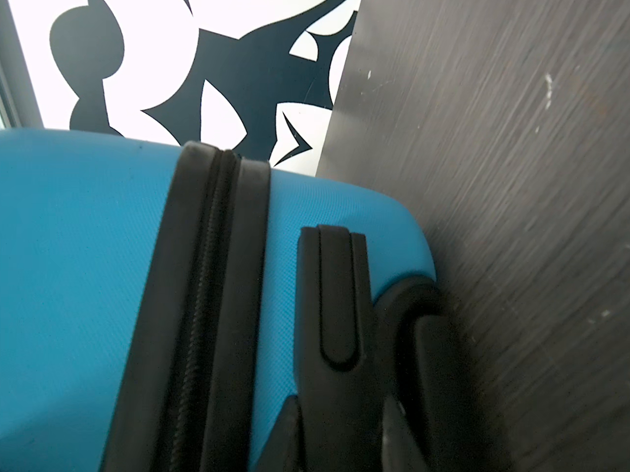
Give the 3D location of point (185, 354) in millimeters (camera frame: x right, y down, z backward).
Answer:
(-33, 29, -91)

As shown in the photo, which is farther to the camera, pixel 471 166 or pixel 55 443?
pixel 471 166

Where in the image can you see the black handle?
(338, 302)

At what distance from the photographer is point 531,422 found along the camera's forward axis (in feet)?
0.34

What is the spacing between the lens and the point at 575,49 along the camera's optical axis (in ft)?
0.32

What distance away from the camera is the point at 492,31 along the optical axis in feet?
0.45

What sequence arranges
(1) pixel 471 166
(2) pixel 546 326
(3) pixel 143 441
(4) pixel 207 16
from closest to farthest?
(3) pixel 143 441
(2) pixel 546 326
(1) pixel 471 166
(4) pixel 207 16

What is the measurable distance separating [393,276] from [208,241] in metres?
0.06

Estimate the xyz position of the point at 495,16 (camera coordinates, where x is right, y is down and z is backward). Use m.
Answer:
(0.081, -0.092, -0.137)

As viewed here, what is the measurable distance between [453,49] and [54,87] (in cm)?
48.1

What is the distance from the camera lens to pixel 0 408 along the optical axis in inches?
3.59

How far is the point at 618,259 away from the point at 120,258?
144 millimetres

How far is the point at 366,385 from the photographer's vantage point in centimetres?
8.4

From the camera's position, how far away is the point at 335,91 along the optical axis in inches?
17.58

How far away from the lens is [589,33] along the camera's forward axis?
94 mm

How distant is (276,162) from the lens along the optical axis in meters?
0.51

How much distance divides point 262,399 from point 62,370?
0.05m
